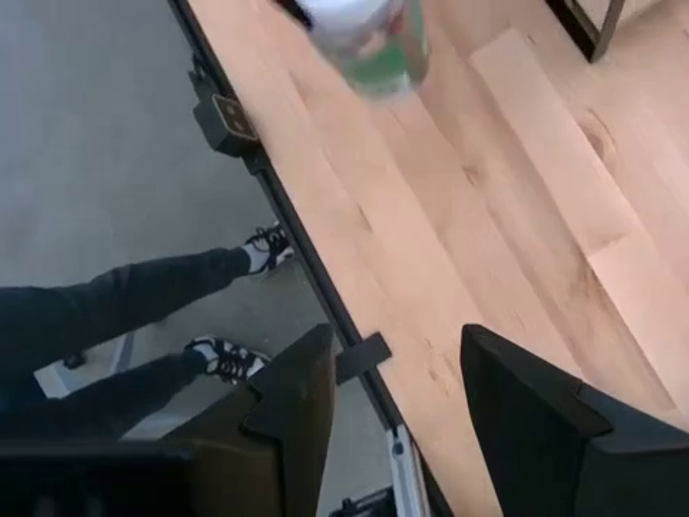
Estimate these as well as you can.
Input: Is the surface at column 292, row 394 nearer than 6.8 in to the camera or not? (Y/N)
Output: Y.
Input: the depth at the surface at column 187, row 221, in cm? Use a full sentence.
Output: The depth of the surface at column 187, row 221 is 146.8 cm.
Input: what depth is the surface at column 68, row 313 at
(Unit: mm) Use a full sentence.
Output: The distance between the lens and the surface at column 68, row 313 is 841 mm.
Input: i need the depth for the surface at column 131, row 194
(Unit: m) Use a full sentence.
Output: Relative to the camera, the surface at column 131, row 194 sits at a depth of 1.552 m.
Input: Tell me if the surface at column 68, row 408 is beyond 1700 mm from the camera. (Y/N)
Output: N.
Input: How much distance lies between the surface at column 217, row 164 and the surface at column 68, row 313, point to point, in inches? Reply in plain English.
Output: Straight-line distance, the surface at column 217, row 164 to the surface at column 68, row 313: 28.0 in.
